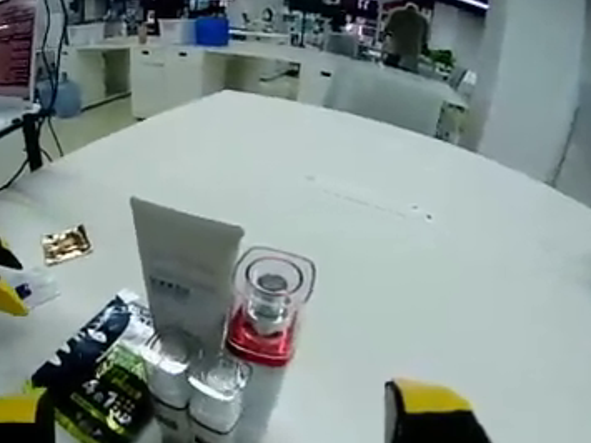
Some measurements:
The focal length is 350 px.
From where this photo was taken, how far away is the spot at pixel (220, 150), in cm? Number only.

69.8

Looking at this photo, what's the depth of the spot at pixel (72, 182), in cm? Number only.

51.4

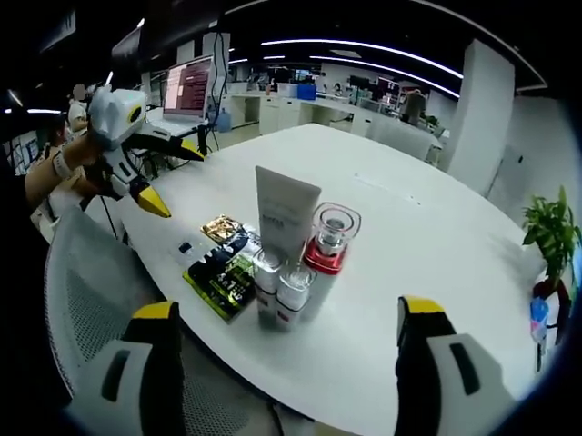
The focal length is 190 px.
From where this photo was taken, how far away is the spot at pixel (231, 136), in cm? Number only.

294.3

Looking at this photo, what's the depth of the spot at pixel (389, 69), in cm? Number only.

357.2

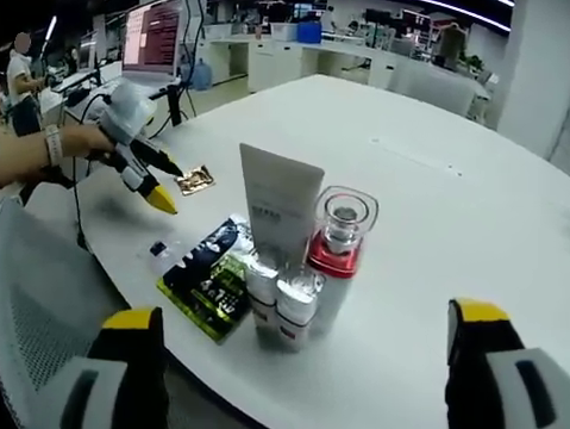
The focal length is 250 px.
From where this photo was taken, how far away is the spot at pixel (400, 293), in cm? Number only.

27.5

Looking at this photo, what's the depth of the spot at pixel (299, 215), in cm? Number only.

16.3

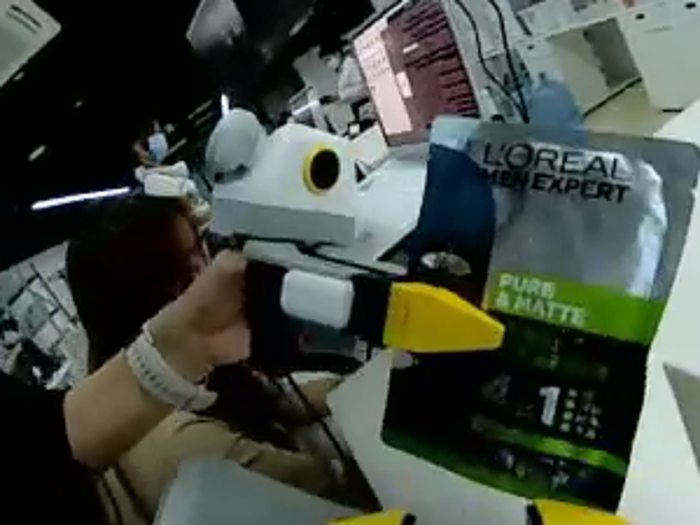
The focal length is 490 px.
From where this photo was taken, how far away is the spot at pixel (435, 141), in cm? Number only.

22.0

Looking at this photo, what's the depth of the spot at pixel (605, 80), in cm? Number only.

325.9

